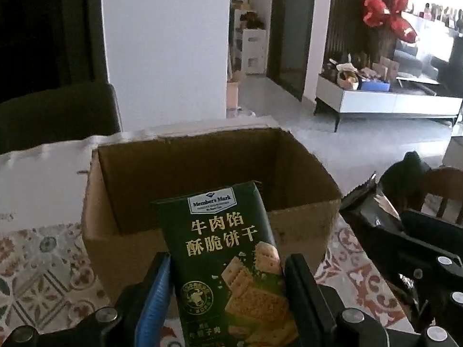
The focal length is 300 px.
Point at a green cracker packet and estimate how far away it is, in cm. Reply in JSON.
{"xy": [238, 328], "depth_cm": 10.2}
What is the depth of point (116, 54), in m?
1.20
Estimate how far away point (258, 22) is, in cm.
331.7
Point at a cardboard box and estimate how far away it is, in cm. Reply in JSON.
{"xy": [130, 174], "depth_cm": 33.9}
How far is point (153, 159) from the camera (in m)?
0.34
